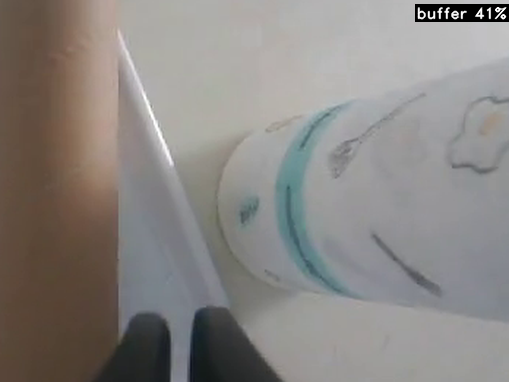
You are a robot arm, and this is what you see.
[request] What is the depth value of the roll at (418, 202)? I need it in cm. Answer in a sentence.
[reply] The depth is 20.5 cm.
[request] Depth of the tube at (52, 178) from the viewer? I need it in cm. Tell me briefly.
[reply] Roughly 24.1 cm from the viewpoint.
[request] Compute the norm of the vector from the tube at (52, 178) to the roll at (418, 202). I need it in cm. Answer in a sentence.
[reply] The distance is about 12.0 cm.
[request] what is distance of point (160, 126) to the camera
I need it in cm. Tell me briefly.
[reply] 31.7 cm.
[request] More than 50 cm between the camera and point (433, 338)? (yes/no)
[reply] No
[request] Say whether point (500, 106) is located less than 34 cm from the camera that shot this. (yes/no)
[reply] Yes
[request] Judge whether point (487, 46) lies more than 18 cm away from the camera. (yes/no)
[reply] Yes
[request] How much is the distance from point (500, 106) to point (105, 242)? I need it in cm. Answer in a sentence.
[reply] It's about 13.7 cm.
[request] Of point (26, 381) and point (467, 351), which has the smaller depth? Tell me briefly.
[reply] Point (26, 381), I think.
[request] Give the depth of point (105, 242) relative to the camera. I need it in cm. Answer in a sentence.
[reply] It's roughly 25.2 cm from the lens.
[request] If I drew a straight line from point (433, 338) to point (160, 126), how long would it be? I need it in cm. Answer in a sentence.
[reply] I get 18.0 cm.
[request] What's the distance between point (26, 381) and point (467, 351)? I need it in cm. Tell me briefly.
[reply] Best guess: 24.2 cm.
